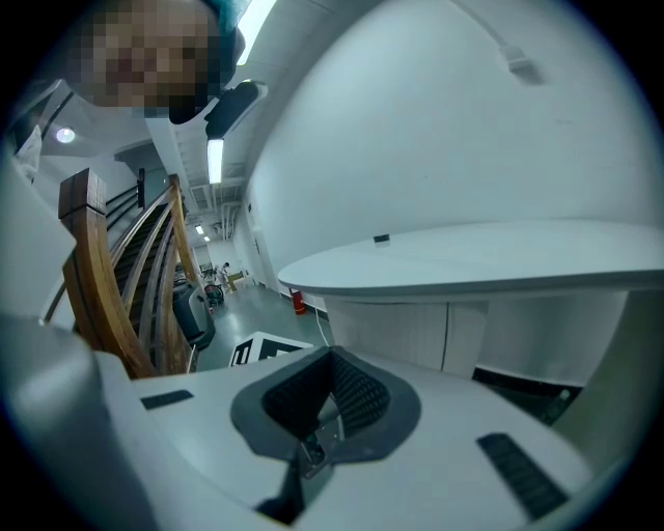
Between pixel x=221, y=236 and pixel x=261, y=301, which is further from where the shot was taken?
pixel x=221, y=236
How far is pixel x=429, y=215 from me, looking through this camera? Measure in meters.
0.60 meters
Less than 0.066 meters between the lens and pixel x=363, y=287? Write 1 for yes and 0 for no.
0
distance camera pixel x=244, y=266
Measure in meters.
4.59 meters
